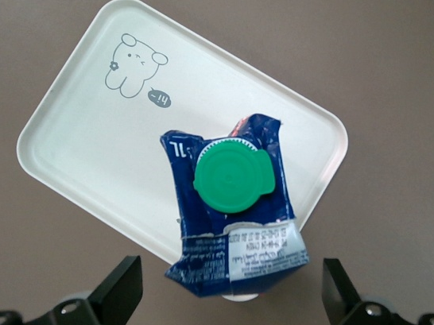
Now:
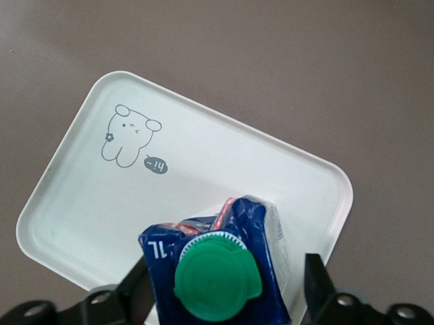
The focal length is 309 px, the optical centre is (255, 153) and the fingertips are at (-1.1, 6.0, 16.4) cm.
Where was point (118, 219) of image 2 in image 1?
[119, 148]
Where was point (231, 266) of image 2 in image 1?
[249, 164]
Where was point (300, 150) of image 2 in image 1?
[302, 97]
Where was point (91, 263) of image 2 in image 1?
[90, 186]
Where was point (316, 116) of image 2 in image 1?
[321, 66]
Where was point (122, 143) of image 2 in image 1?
[127, 73]
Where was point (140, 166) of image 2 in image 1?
[143, 98]
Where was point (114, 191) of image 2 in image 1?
[117, 119]
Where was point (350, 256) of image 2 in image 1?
[338, 202]
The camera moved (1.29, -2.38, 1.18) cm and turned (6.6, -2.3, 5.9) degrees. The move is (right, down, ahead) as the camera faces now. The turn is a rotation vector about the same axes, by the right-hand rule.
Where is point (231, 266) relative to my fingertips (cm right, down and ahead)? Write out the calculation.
Same point in image 1: (249, 164)
Lens distortion: small
Corrected for the turn = (249, 164) rotated by (-6.6, 2.3, -5.9) degrees = (264, 200)
Shift in y = 200 - 266 = -66 px
Pixels from centre = 200 - 153 = 47 px
Depth = (focal length * move down - pixels from centre * move ahead) / shift = (309 * (-2.38) - 47 * 1.18) / (-66) = (-735.42 - 55.46) / (-66) = -790.88 / (-66) = 12.0 cm
Right of the camera = (x - centre x) * depth / focal length = (231 - 255) * 12.0 / 309 = -0.9 cm
Down from the camera = (y - centre y) * depth / focal length = (266 - 153) * 12.0 / 309 = 4.4 cm
From the fingertips = (right, down, depth) - fingertips = (-0.9, 4.4, 12.0) - (-1.1, 6.0, 16.4) = (0.2, -1.6, -4.4) cm
Between the fingers? no
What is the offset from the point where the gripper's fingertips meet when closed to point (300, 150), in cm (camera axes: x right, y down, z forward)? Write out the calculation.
Same point in image 1: (302, 97)
Lens distortion: small
Corrected for the turn = (302, 97) rotated by (-6.6, 2.3, -5.9) degrees = (310, 128)
Shift in y = 128 - 150 = -22 px
Pixels from centre = 128 - 153 = -25 px
Depth = (focal length * move down - pixels from centre * move ahead) / shift = (309 * (-2.38) - (-25) * 1.18) / (-22) = (-735.42 - (-29.5)) / (-22) = -705.92 / (-22) = 32.1 cm
Right of the camera = (x - centre x) * depth / focal length = (300 - 255) * 32.1 / 309 = 4.7 cm
Down from the camera = (y - centre y) * depth / focal length = (150 - 153) * 32.1 / 309 = -0.3 cm
From the fingertips = (right, down, depth) - fingertips = (4.7, -0.3, 32.1) - (-1.1, 6.0, 16.4) = (5.8, -6.3, 15.7) cm
Between the fingers? no
